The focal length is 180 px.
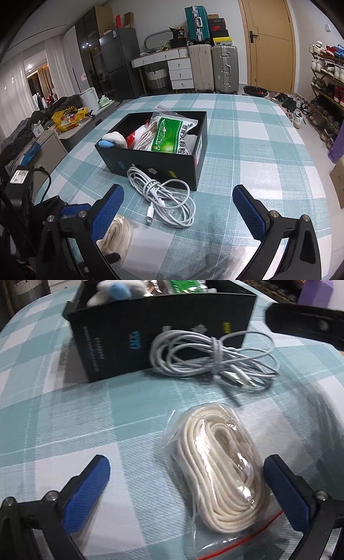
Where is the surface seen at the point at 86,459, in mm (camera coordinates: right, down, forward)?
(-63, 30, 123)

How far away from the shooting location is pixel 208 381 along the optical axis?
0.551 ft

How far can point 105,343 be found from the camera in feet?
0.443

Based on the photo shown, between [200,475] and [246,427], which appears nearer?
[200,475]

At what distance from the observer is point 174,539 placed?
0.315ft

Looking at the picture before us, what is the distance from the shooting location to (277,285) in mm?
1048

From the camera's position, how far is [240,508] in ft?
0.313

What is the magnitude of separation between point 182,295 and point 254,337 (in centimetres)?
14.8

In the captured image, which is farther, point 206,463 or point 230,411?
point 230,411

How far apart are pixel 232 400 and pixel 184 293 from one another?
0.100 meters

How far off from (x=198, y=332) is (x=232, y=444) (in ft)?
0.355

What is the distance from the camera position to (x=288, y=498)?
0.237ft

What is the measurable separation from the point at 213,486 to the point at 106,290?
0.485ft

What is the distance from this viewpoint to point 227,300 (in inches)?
5.34

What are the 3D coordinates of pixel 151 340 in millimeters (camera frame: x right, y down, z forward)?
(-19, -69, 149)

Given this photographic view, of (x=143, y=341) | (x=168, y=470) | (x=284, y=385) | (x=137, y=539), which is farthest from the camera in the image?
(x=284, y=385)

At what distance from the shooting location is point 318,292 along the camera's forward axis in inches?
27.79

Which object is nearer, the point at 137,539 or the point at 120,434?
the point at 137,539

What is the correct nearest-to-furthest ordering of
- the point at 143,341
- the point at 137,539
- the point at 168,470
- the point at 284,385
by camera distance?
the point at 137,539 < the point at 168,470 < the point at 143,341 < the point at 284,385

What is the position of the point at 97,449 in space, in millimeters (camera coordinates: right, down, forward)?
(-55, 23, 128)

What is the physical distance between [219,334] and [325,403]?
14.9 centimetres

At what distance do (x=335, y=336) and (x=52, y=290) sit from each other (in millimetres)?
2068

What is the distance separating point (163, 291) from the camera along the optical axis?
164 millimetres
